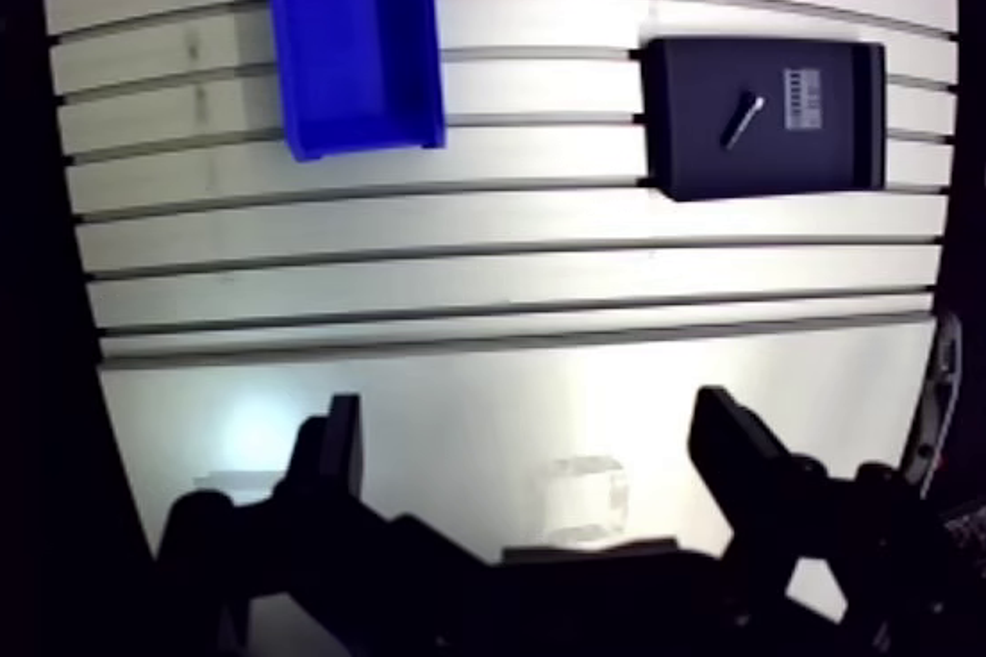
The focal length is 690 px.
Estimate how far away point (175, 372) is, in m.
0.551
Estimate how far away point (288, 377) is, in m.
0.552
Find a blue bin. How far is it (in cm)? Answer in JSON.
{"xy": [356, 31], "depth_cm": 46.0}
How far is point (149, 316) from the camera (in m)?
0.542
